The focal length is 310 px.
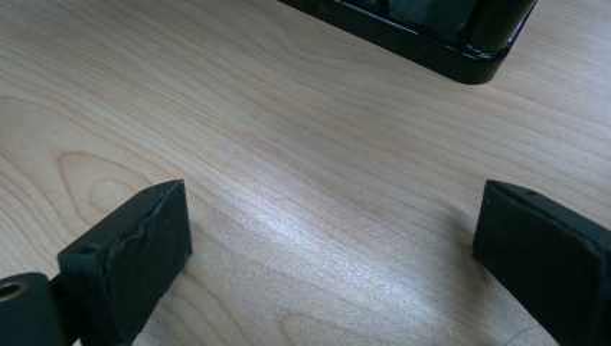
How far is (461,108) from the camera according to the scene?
12.1 cm

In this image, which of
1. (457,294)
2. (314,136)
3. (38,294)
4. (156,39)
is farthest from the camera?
(156,39)

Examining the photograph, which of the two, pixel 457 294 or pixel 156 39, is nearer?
pixel 457 294

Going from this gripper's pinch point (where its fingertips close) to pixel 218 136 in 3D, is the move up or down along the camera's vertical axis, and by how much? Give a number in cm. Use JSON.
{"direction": "up", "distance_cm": 2.0}

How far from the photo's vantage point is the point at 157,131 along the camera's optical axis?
11.6 cm

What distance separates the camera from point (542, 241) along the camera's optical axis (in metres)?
0.064

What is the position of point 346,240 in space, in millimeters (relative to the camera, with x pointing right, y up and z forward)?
(13, -21, 97)

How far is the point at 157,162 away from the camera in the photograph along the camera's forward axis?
0.361 ft

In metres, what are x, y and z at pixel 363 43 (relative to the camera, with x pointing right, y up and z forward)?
(0.026, 0.057, 0.138)

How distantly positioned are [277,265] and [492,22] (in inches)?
4.34

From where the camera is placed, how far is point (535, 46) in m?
0.137

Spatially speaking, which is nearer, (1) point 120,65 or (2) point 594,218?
(2) point 594,218

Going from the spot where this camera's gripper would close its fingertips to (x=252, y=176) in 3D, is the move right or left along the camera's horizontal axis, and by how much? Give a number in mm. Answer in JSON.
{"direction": "left", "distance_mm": 27}

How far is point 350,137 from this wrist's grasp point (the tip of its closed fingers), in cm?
2.1

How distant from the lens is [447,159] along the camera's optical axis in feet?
0.362

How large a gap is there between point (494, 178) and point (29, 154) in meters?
0.164

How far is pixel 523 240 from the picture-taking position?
0.069 m

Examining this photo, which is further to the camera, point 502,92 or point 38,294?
point 502,92

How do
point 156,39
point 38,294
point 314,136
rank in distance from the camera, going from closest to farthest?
point 38,294 → point 314,136 → point 156,39

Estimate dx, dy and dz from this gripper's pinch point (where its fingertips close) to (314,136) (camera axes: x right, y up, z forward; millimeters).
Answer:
(-5, 20, 3)

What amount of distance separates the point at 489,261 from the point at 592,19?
14.3 cm

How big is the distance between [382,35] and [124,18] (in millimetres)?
121

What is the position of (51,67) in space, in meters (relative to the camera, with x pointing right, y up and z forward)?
(-0.108, 0.045, 0.133)

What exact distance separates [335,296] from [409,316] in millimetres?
21

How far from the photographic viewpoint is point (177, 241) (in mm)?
78

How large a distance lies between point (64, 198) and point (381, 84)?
0.122 m

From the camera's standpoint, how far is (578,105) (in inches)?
4.79
